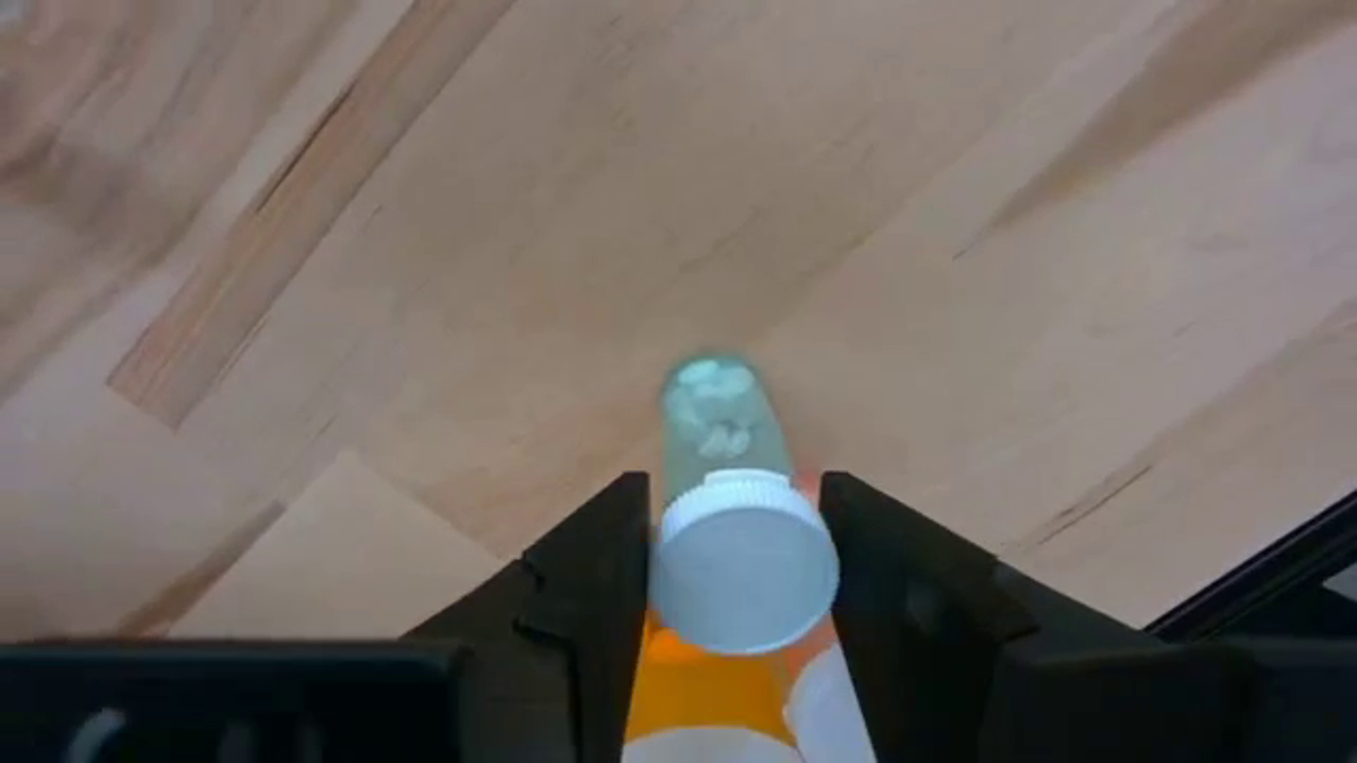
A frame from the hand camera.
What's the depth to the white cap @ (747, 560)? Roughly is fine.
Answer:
~9 centimetres
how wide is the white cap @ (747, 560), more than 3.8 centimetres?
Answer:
nope
